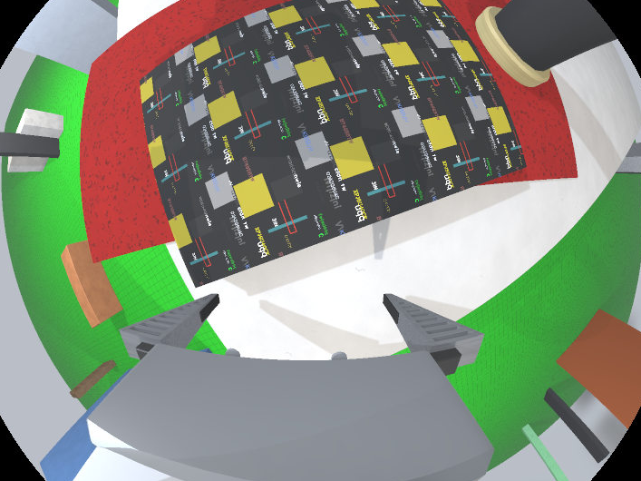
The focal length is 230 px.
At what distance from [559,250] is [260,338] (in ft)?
5.252

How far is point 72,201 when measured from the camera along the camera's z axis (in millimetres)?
790

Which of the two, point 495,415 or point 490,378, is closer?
point 490,378

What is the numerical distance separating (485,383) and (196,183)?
1.673 metres

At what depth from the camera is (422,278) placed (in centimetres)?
14.7

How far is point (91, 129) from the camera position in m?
0.125

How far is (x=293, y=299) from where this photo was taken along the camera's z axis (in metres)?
0.151

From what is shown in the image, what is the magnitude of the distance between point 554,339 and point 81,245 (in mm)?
3158

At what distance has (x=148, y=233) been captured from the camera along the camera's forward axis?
0.142 metres

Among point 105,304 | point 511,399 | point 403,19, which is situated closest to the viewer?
point 403,19

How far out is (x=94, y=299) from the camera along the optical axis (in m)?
0.722

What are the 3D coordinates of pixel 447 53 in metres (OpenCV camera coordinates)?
(0.085, -0.125, 0.096)

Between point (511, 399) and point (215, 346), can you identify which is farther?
point (511, 399)

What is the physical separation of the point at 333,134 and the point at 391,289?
0.106 metres

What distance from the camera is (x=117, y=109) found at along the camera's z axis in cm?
12.3

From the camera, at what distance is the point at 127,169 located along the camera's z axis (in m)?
0.133

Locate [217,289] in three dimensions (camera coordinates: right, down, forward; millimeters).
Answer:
(-76, 36, 151)
